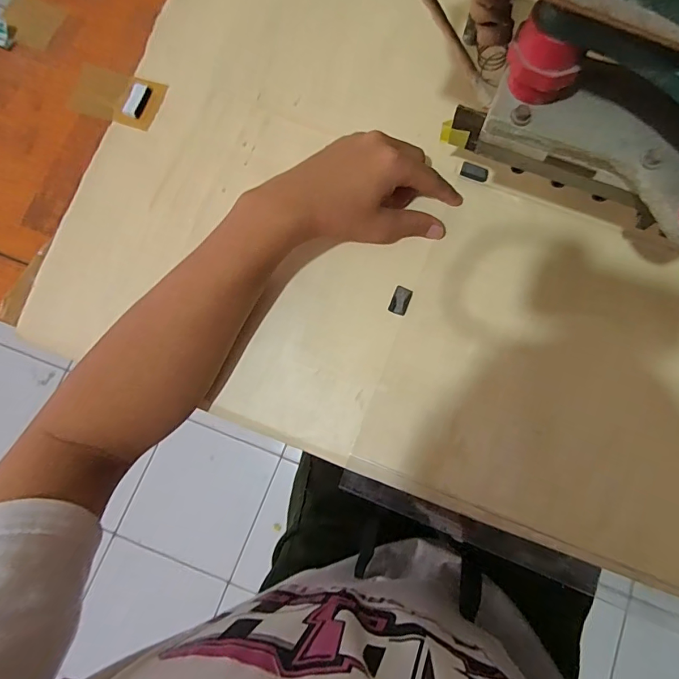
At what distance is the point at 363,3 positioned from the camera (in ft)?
1.333

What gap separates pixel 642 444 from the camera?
0.331 m

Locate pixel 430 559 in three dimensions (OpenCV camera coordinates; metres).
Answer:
(0.121, 0.274, 0.571)

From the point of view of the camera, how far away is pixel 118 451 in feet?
1.154

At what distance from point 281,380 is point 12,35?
43.3 centimetres

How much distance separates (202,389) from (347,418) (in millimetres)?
113

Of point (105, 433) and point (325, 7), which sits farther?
point (325, 7)

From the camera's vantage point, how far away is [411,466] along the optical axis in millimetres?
356

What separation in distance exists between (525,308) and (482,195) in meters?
0.108

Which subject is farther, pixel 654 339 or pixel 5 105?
pixel 5 105

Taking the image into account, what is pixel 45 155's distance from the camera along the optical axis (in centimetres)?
42.8

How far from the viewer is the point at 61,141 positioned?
0.426 metres

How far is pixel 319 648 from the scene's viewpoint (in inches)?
9.97

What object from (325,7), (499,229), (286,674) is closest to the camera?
(286,674)

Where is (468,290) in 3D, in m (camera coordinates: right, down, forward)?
(0.110, -0.042, 0.354)

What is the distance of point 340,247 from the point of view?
1.223 ft

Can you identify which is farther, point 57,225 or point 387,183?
point 57,225

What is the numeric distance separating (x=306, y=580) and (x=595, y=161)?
362 mm

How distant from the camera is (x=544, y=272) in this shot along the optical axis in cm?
34.2

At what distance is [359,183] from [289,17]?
232 mm

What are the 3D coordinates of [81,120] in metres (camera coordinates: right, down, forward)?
(-0.233, -0.205, 0.427)

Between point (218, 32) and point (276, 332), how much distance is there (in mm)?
298

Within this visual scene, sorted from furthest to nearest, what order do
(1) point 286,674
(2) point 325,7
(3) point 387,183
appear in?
(2) point 325,7 > (3) point 387,183 > (1) point 286,674
